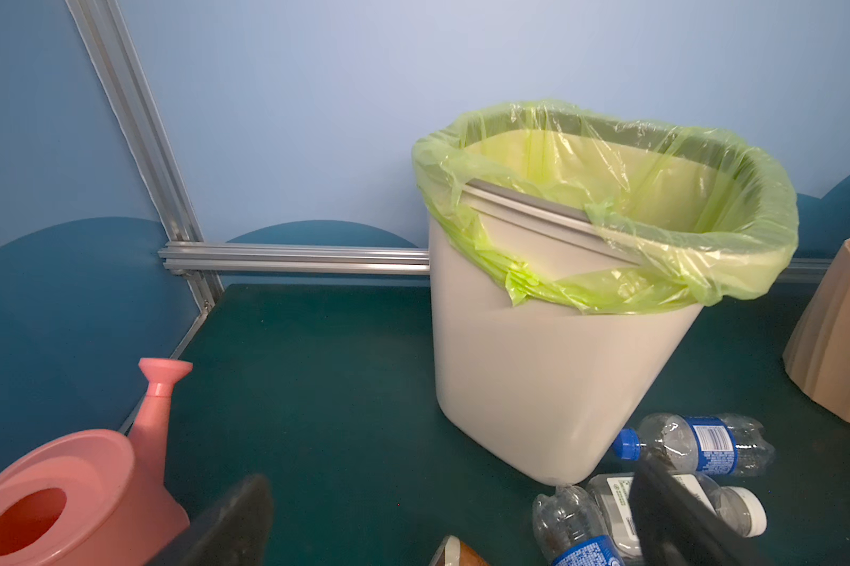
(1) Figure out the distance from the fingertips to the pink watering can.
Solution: ~11.8 in
